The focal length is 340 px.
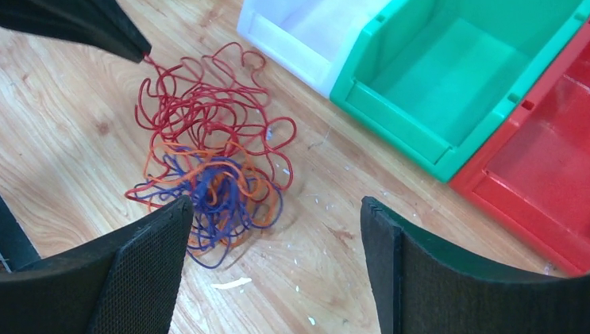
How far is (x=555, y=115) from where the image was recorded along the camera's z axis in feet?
1.00

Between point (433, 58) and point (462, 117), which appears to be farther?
point (433, 58)

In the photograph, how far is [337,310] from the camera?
269mm

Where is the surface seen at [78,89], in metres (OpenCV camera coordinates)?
(-0.238, -0.086, 0.367)

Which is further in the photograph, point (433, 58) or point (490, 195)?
point (433, 58)

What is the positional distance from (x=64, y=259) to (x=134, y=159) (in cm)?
27.3

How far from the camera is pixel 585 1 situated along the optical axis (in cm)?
25.2

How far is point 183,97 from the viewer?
34.8 centimetres

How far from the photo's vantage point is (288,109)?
0.33m

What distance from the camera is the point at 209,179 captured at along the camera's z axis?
28.2 cm

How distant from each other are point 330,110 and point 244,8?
0.13 m

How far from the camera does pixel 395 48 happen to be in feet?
1.05

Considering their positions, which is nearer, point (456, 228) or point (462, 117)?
point (456, 228)

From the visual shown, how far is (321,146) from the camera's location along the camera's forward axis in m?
0.32

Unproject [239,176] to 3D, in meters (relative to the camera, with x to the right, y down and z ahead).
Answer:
(-0.046, 0.008, 0.285)

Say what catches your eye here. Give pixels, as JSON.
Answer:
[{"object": "cables", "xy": [211, 163]}]

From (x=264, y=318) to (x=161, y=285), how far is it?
0.592 feet

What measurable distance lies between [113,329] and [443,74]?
336 mm
